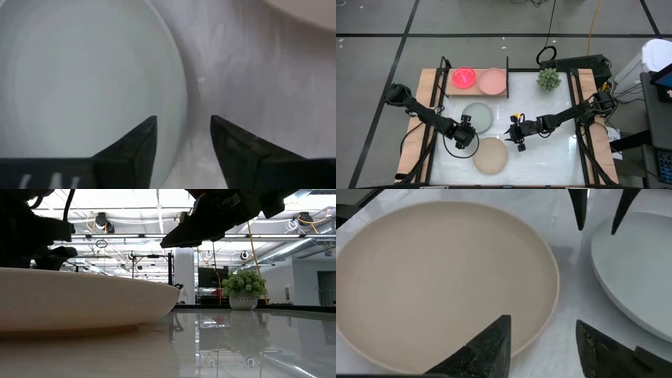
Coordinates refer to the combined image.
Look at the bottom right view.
Q1. Range to the beige plate at pixel column 439, row 280 in mm? Use a full sentence.
A1. The estimated depth of the beige plate at pixel column 439, row 280 from the camera is 241 millimetres.

Q2. What's the horizontal offset of the beige plate at pixel column 439, row 280 from the tool tip in this view in mm? Use a full sentence.
A2. The lateral shift required before the jaws line up with the beige plate at pixel column 439, row 280 is 85 millimetres to the left.

